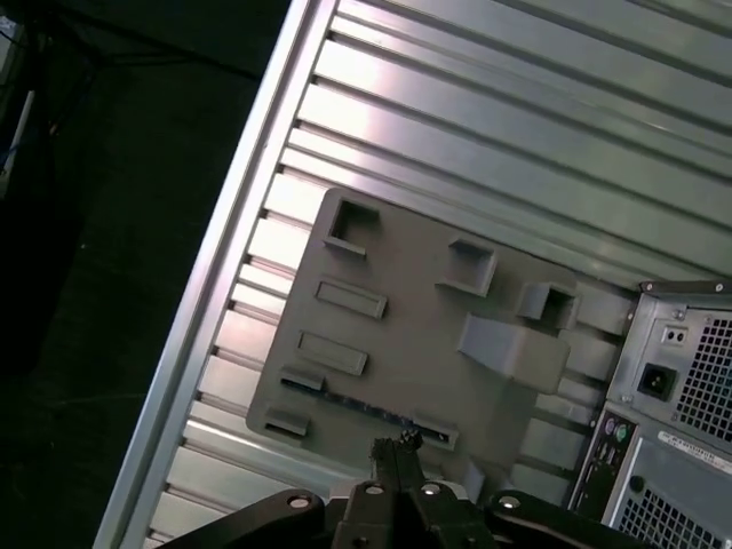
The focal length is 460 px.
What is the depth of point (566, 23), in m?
0.38
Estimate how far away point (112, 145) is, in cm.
117.5
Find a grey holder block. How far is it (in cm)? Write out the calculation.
Pixel: (530, 357)
Endpoints: (503, 376), (521, 326)
Apparent span = √((521 - 503)² + (376 - 326)²) = 53 px
Real span ≈ 2.7 cm
Distance from the camera = focal length · real span / apparent span = 460 · 2.7 / 53 = 23.4 cm
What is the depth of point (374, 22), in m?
0.38
